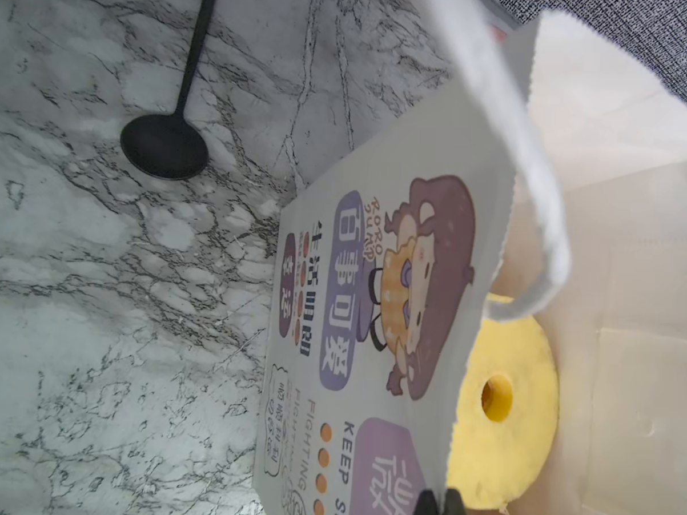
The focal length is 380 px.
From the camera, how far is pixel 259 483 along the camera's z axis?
273 millimetres

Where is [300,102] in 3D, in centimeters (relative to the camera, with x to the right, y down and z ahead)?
(-3.1, -11.9, 34.8)

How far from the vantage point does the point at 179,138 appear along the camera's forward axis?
1.012 feet

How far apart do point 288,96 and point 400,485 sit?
0.31 metres

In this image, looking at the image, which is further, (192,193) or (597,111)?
(192,193)

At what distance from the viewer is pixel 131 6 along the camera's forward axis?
0.31 metres

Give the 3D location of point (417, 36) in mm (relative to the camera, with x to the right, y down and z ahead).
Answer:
(78, -205, 393)

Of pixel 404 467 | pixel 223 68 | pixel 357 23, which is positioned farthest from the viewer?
pixel 357 23

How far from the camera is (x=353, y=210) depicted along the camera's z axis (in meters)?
0.16

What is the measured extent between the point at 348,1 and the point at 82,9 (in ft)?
0.63

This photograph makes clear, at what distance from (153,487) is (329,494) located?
203 mm

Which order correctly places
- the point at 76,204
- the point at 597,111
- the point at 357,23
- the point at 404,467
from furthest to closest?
the point at 357,23 > the point at 76,204 > the point at 597,111 > the point at 404,467

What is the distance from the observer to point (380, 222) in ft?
0.43

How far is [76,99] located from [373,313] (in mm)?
269

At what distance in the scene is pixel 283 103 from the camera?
0.34 m

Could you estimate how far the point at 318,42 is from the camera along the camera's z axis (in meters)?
0.36

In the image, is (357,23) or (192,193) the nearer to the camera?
(192,193)

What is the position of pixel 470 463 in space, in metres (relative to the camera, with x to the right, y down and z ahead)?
(0.051, 0.078, 0.141)

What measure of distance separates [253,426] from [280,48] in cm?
28.4

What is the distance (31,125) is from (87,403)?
0.17m

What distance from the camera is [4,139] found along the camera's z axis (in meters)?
0.29

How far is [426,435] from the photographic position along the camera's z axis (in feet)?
0.28

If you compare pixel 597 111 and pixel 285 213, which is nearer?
pixel 597 111
